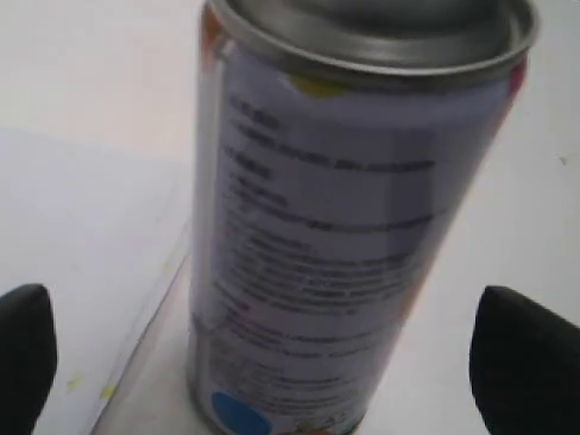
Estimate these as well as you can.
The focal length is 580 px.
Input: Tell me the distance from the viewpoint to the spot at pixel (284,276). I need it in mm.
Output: Looks like 119 millimetres.
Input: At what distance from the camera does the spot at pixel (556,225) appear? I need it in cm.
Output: About 27.1 centimetres.
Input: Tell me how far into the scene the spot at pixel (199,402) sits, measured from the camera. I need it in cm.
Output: I'd say 18.0 centimetres.
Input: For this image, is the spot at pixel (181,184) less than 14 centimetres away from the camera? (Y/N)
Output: N
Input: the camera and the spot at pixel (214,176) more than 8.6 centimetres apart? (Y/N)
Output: Y
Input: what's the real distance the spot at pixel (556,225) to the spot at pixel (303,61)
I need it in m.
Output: It comes to 0.218 metres.
